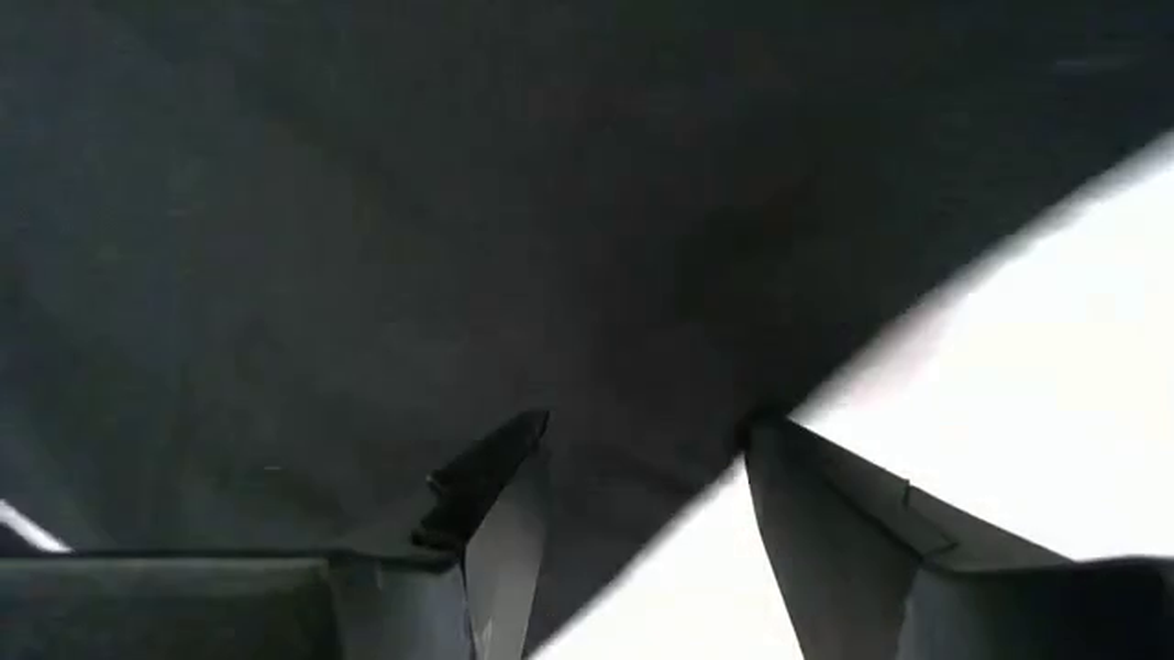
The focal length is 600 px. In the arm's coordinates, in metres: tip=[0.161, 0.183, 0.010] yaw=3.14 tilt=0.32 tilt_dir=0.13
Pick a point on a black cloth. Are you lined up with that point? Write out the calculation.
Black cloth: pixel (393, 219)
Spot straight below the gripper: (660, 409)
Gap right in the picture ≈ -0.055 m
Gap up in the picture ≈ 0.035 m
Picture right, in the arm's axes = (cos(yaw), sin(yaw)) = (cos(3.14), sin(3.14)) = (-1.000, 0.002)
Picture up, in the arm's axes = (-sin(yaw), cos(yaw)) = (-0.002, -1.000)
Move = gap right * picture right + gap up * picture up = -0.055 * (-1.000, 0.002) + 0.035 * (-0.002, -1.000) = (0.055, -0.035) m
Target = tip + move = (0.161, 0.183) + (0.055, -0.035) = (0.216, 0.148) m
Length of the move = sqrt(0.055^2 + (-0.035)^2) = 0.065 m
Lined up (within 0.02 m)? 0.065 >= 0.02, so no
